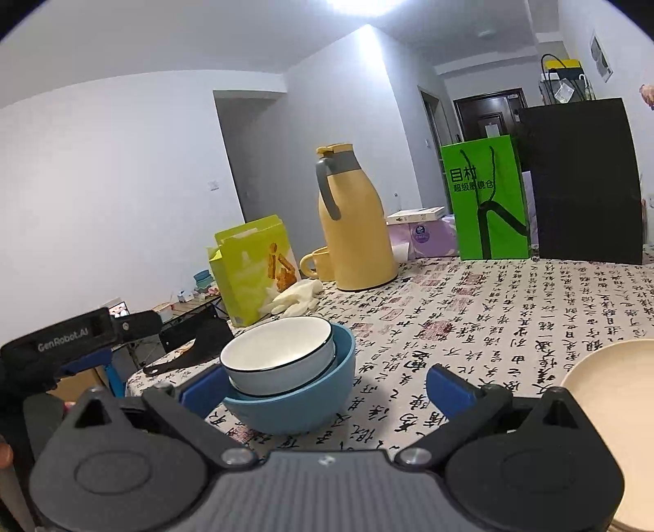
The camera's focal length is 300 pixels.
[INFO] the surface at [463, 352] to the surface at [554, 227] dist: 42.3 centimetres
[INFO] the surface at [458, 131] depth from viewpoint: 411.3 centimetres
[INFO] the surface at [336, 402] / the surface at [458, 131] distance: 518.9 centimetres
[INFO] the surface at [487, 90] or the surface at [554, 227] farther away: The surface at [487, 90]
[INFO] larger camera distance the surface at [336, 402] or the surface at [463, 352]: The surface at [463, 352]
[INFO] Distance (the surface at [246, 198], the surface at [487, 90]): 433.9 centimetres
